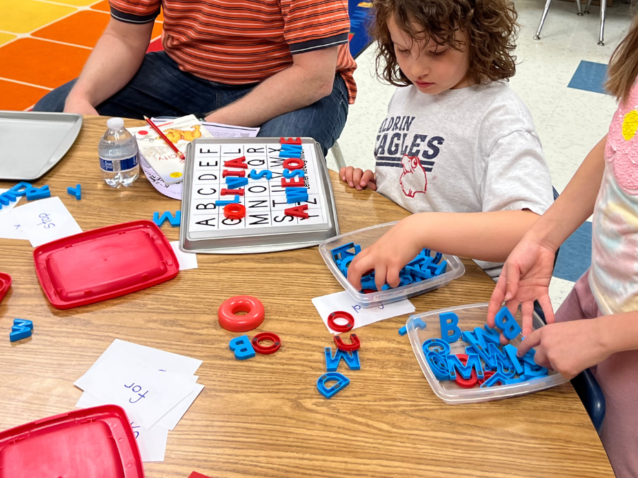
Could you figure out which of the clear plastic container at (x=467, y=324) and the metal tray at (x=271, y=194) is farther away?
Farther: the metal tray
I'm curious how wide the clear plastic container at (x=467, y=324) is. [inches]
Best guess: 5.9 in.
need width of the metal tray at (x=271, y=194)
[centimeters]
25.0 cm
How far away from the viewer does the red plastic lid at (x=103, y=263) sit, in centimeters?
184.9 cm, roughly.
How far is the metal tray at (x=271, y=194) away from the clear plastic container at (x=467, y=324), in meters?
It comes to 0.446 m.
